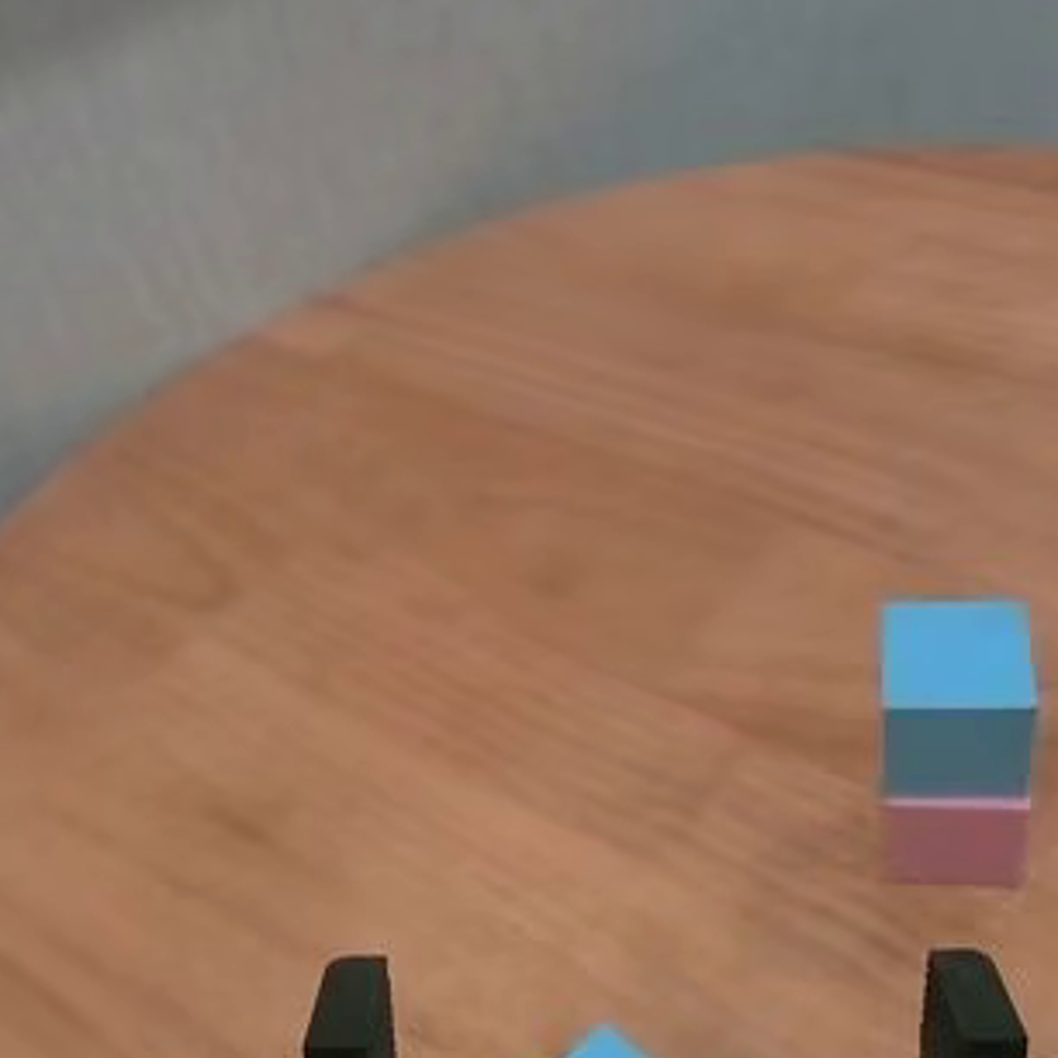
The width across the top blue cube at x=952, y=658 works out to 29 millimetres.
